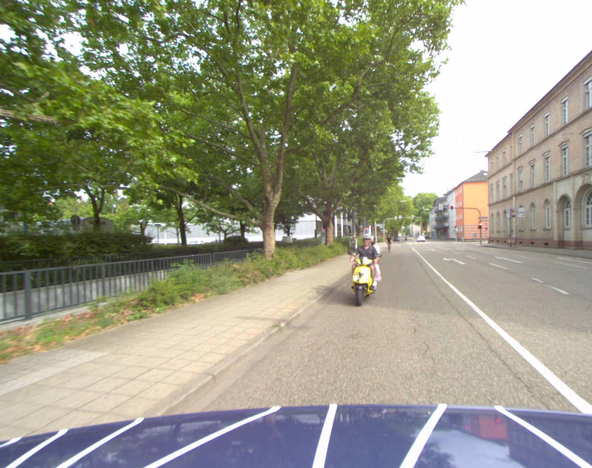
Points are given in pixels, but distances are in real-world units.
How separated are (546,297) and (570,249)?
21955mm

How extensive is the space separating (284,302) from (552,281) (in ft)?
28.8

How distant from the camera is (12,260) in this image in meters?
12.2

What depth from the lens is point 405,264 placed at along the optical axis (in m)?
18.0

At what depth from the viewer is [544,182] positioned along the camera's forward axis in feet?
91.4

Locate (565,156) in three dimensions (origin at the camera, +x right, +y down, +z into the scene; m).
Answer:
(22.44, -6.40, 24.48)

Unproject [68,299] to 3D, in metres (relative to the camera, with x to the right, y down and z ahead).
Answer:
(-7.46, 2.21, 11.75)

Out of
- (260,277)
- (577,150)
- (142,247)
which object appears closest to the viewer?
(260,277)

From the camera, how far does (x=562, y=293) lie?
7.83 meters

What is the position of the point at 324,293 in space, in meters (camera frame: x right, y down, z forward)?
(0.89, 1.76, 9.43)

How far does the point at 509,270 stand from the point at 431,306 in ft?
27.7

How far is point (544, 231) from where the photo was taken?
27.8 metres

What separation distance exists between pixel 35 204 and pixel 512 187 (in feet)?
144

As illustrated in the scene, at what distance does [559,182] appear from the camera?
984 inches

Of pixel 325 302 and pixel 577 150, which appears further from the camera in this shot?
pixel 577 150

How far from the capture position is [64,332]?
252 inches

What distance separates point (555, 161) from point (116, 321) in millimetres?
33175

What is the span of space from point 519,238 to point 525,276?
28316mm

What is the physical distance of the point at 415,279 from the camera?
1195cm

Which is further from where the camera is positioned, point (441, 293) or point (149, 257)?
point (149, 257)

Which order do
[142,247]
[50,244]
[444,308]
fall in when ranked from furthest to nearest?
[142,247], [50,244], [444,308]

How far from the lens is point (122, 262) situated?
14.9 meters

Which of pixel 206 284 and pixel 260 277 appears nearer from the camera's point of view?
pixel 206 284
